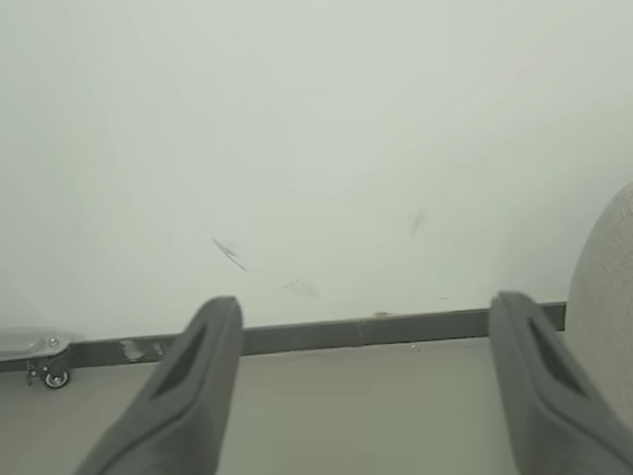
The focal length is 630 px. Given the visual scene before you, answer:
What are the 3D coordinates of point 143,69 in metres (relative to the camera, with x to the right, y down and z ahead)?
(-0.208, -0.202, 0.789)

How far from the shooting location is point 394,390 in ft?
2.737

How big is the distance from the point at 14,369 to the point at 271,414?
1.597 ft

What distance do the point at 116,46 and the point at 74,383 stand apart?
0.523 m

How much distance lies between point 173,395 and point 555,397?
2.06 inches

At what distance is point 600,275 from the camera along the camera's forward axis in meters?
0.477

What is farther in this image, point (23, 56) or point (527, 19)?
point (23, 56)

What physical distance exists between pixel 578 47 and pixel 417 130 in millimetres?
195

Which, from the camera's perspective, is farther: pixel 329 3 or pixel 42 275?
pixel 42 275

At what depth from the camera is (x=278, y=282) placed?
91.1cm

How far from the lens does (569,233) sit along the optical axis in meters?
0.805

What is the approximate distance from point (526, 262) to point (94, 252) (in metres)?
0.611

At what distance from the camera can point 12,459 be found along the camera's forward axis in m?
0.867

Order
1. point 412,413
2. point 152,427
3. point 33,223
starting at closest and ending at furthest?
point 152,427, point 412,413, point 33,223

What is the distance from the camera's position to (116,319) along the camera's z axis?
0.990 metres

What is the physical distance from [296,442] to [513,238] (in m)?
0.385

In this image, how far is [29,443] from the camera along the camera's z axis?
889 millimetres

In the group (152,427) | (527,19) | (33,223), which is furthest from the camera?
(33,223)

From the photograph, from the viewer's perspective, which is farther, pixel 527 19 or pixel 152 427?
pixel 527 19

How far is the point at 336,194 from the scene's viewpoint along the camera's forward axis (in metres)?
0.828

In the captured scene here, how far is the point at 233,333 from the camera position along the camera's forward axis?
105 millimetres

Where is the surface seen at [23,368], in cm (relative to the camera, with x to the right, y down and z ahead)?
(-48.8, 22.0, 105.1)

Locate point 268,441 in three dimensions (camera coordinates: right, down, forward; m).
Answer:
(-0.061, 0.264, 0.800)
